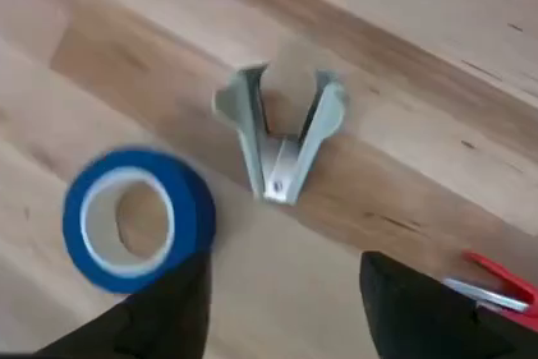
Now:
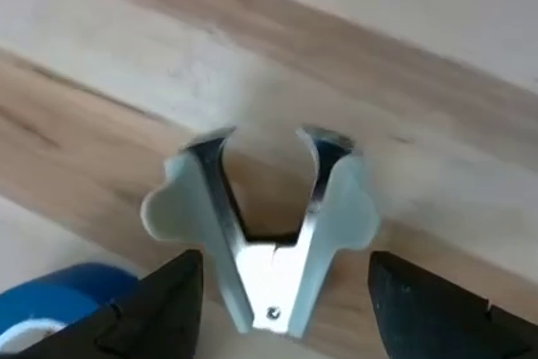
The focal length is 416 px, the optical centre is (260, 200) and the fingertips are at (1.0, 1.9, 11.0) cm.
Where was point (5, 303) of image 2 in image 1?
[109, 158]
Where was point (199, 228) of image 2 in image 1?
[241, 119]
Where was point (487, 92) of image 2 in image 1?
[430, 65]
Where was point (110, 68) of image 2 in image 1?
[191, 25]
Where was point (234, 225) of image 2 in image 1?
[261, 124]
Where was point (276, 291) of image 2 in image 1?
[281, 171]
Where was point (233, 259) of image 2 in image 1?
[258, 145]
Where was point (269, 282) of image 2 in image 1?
[277, 165]
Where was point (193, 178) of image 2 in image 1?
[241, 88]
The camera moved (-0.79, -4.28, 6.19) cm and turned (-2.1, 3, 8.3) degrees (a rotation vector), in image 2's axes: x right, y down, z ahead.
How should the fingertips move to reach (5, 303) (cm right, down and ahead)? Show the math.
Same point in image 1: (109, 158)
Lens distortion: small
Corrected for the turn = (109, 158) rotated by (2.1, -3, -8.3) degrees = (78, 166)
Parallax in y = 166 - 303 = -137 px
Pixels from centre = 166 - 200 = -34 px
Depth = (focal length * move down - pixels from centre * move ahead) / parallax = (416 * (-4.28) - (-34) * 6.19) / (-137) = (-1780.48 - (-210.46)) / (-137) = -1570.02 / (-137) = 11.5 cm
Right of the camera = (x - centre x) * depth / focal length = (5 - 260) * 11.5 / 416 = -7.0 cm
Down from the camera = (y - centre y) * depth / focal length = (303 - 200) * 11.5 / 416 = 2.8 cm
From the fingertips = (right, down, depth) - fingertips = (-7.0, 2.8, 11.5) - (1.0, 1.9, 11.0) = (-8.0, 0.9, 0.5) cm
Would the fingertips close on that exact spot? no
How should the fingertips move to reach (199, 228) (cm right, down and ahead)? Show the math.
Same point in image 1: (241, 119)
Lens distortion: small
Corrected for the turn = (241, 119) rotated by (2.1, -3, -8.3) degrees = (206, 108)
Parallax in y = 108 - 228 = -120 px
Pixels from centre = 108 - 200 = -92 px
Depth = (focal length * move down - pixels from centre * move ahead) / parallax = (416 * (-4.28) - (-92) * 6.19) / (-120) = (-1780.48 - (-569.48)) / (-120) = -1211 / (-120) = 10.1 cm
Right of the camera = (x - centre x) * depth / focal length = (199 - 260) * 10.1 / 416 = -1.5 cm
Down from the camera = (y - centre y) * depth / focal length = (228 - 200) * 10.1 / 416 = 0.7 cm
From the fingertips = (right, down, depth) - fingertips = (-1.5, 0.7, 10.1) - (1.0, 1.9, 11.0) = (-2.5, -1.2, -0.9) cm
Would the fingertips close on that exact spot? maybe
